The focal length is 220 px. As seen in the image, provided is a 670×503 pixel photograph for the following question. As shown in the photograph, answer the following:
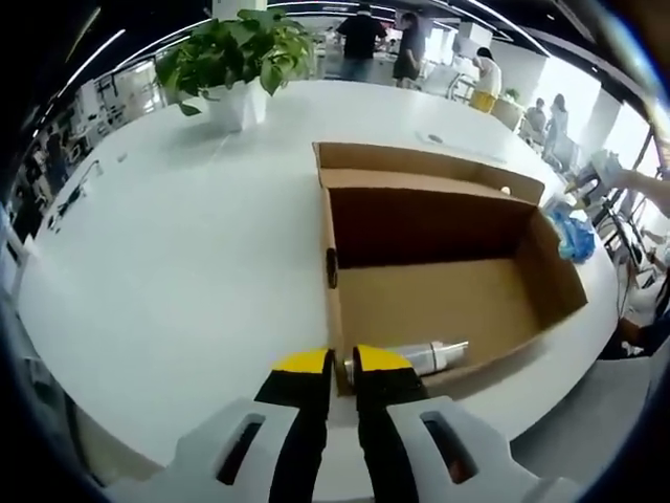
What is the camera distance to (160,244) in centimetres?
23.2

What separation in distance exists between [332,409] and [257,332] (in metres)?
0.099

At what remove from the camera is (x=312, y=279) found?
0.745 feet

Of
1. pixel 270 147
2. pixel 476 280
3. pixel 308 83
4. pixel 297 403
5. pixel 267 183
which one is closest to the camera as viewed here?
pixel 297 403

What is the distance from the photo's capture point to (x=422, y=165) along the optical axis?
32.9 centimetres

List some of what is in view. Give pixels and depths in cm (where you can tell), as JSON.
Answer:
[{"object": "clear plastic pump bottle", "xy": [424, 356]}, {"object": "round white table", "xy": [178, 252], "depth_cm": 22.9}, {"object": "open brown cardboard shoe box", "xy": [361, 305], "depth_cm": 21.2}, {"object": "potted green plant", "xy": [232, 63]}]

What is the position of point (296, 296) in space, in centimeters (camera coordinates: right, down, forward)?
(-4.6, 4.7, 21.5)

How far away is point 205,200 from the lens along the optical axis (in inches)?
11.18

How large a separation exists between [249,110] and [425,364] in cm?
54.4

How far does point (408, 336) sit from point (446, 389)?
0.070 m

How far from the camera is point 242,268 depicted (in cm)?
22.6

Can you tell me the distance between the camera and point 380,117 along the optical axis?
0.511 meters

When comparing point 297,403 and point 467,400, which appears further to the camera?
point 467,400

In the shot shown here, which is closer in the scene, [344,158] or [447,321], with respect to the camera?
[447,321]

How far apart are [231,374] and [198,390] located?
0.141ft

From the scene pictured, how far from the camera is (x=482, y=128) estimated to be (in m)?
0.635

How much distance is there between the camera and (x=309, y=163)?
348 millimetres

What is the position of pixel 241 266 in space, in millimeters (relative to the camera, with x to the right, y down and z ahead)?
(-113, 19, 228)
